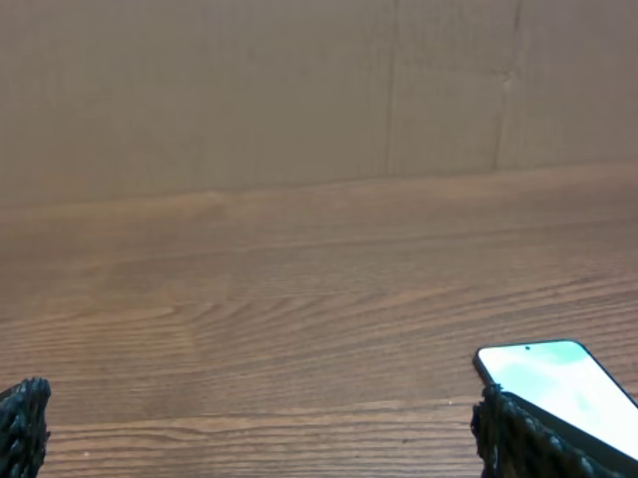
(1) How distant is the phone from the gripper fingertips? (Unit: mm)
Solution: 278 millimeters
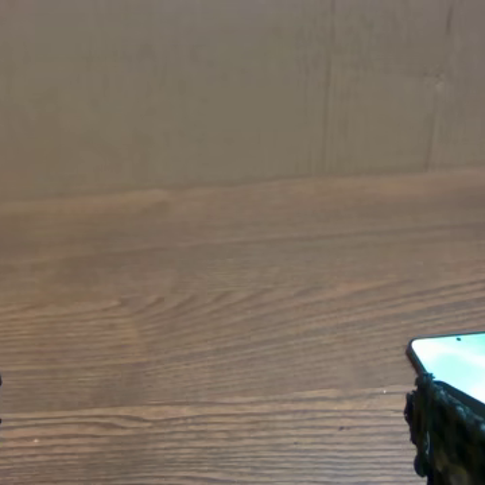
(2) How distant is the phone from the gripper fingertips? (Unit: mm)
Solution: 280 millimeters
